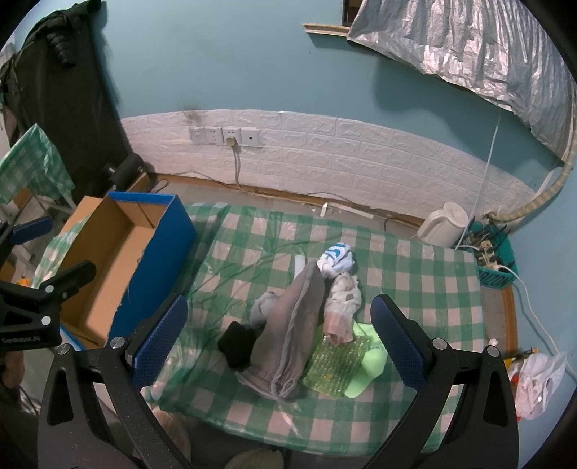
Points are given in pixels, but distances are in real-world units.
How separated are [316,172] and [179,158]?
2.249 feet

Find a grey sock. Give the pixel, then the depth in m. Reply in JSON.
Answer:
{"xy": [263, 309], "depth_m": 0.307}

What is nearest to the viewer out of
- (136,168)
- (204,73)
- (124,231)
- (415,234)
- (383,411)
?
(383,411)

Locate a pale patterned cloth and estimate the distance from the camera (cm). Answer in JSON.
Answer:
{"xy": [343, 299], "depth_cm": 32.0}

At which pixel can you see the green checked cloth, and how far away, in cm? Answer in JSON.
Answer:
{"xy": [415, 267], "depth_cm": 38.0}

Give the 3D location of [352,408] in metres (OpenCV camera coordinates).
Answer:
(0.109, 0.260, 0.241)

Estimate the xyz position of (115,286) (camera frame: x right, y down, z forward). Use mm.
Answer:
(-350, 112, 372)

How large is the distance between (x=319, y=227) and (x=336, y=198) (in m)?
0.56

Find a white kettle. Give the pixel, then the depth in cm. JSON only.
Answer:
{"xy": [444, 224], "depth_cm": 62.1}

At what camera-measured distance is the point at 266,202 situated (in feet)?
3.31

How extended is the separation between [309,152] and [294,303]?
0.67 meters

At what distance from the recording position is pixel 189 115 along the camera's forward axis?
792 millimetres

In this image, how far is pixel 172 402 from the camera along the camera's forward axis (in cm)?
23.4

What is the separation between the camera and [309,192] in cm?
96.1

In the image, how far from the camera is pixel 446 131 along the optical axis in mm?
532

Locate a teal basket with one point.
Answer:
(496, 260)

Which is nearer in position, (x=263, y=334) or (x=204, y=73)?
(x=263, y=334)

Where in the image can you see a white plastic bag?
[537, 382]

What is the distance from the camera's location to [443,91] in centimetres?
43.5

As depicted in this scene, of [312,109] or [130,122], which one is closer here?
[312,109]

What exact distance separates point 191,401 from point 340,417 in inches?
8.70

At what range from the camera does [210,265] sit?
0.38 m

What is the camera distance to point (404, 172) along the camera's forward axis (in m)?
0.73
